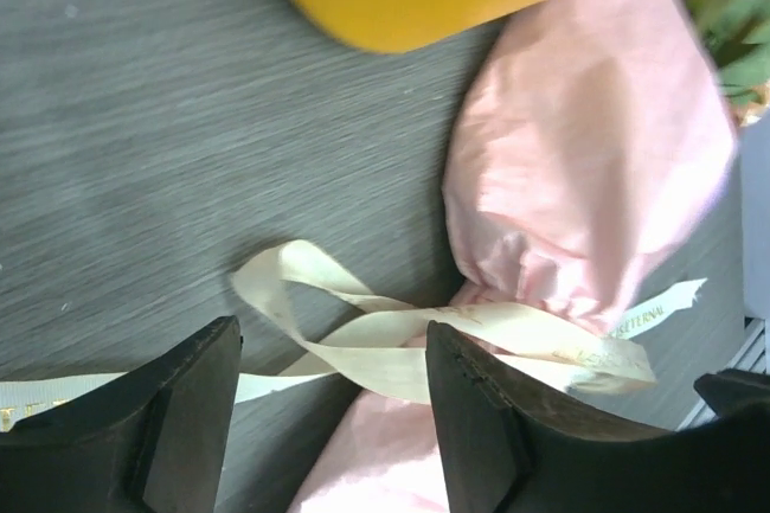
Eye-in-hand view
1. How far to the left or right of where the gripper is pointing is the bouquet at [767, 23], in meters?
right by 0.232 m
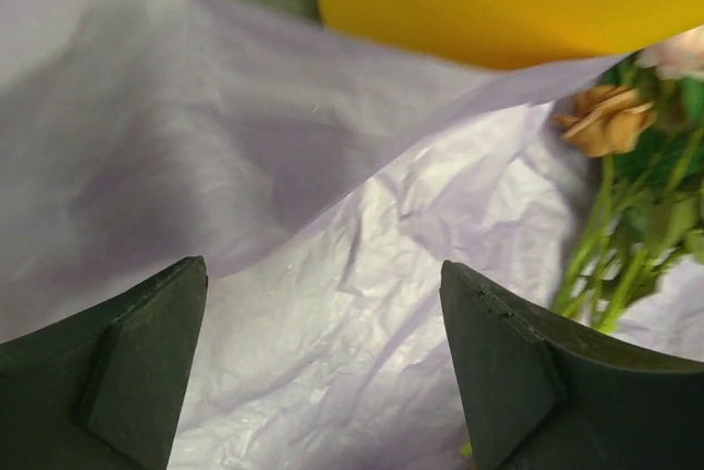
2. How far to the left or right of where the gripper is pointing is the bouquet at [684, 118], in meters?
right by 0.206 m
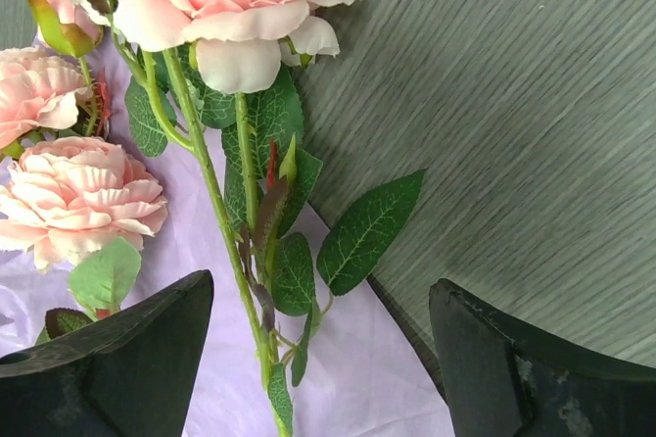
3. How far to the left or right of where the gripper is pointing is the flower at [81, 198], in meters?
left by 0.105 m
